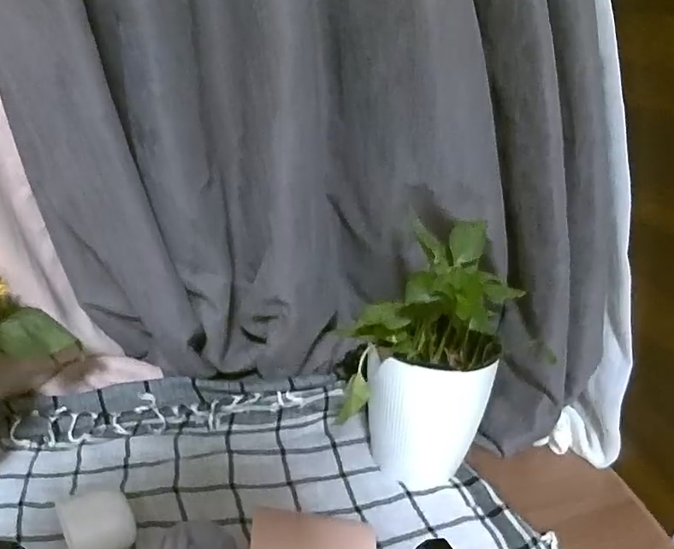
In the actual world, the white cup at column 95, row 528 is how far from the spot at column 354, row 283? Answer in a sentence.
That's roughly 437 mm.
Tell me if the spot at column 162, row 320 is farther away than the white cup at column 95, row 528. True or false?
true
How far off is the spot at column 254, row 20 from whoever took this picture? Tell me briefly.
About 483 mm.
